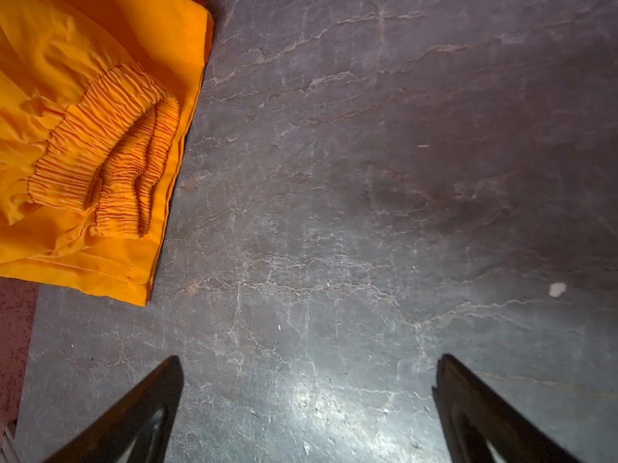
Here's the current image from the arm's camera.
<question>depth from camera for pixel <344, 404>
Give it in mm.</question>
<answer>That's 179 mm.</answer>
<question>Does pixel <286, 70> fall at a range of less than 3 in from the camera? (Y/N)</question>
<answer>N</answer>
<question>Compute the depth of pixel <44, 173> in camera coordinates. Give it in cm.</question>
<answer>22.8 cm, roughly.</answer>
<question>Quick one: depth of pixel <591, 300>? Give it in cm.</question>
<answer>Approximately 12.6 cm.</answer>
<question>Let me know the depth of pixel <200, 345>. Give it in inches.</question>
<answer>The depth is 9.8 in.</answer>
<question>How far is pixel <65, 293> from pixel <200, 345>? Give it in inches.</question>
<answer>roughly 12.4 in</answer>
